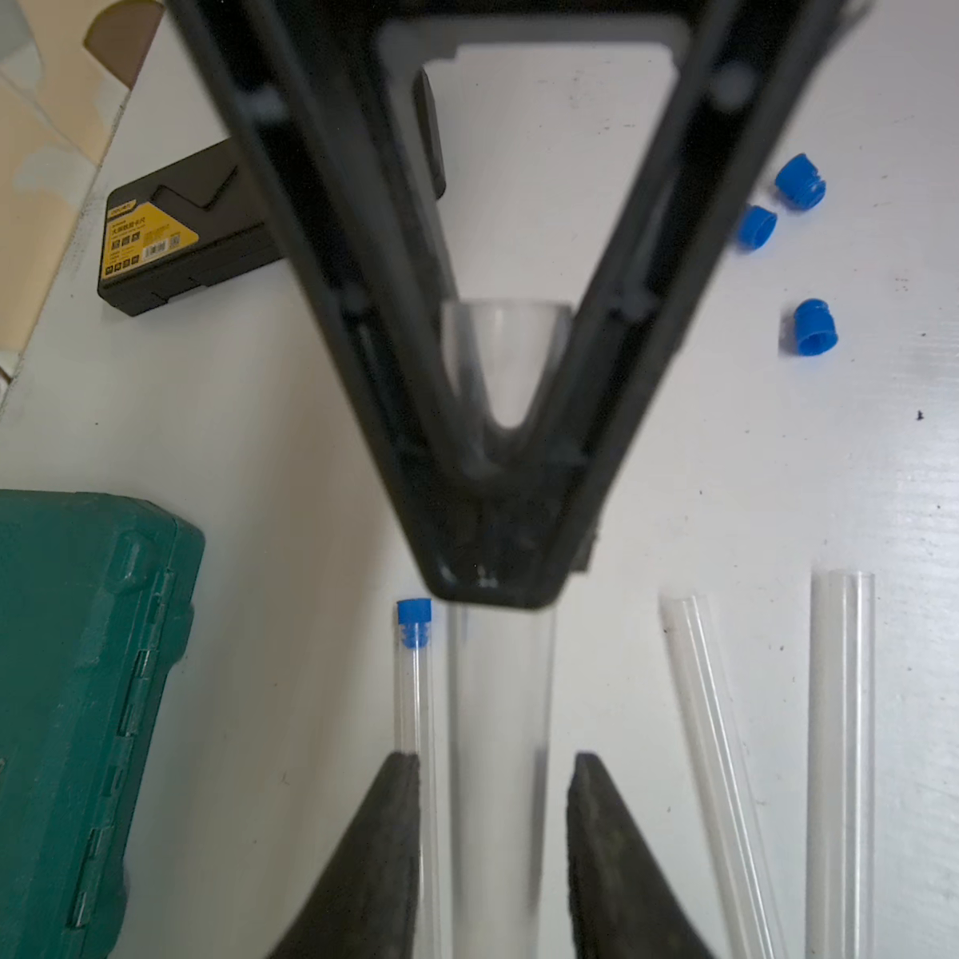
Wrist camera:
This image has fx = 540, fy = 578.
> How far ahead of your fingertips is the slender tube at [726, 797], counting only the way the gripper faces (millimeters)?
Estimated 68 millimeters.
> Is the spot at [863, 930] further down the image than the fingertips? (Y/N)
Y.
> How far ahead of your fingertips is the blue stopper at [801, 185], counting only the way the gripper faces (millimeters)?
Estimated 223 millimeters.
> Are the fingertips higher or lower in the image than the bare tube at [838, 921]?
In the image, the fingertips appear higher than the bare tube at [838, 921].
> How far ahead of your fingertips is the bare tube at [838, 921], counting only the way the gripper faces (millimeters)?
Estimated 38 millimeters.
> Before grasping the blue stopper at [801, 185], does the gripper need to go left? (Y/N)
N
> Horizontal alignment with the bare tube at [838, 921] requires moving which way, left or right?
Pretty sure it's right.
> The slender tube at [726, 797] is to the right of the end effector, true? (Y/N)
Y
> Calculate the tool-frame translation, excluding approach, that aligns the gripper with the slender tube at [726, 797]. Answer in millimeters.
Move 88 millimeters right and 105 millimeters down.
